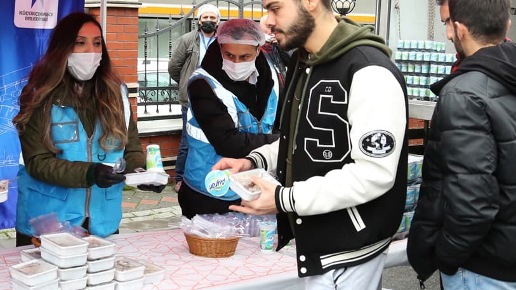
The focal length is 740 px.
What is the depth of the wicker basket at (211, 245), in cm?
308.0
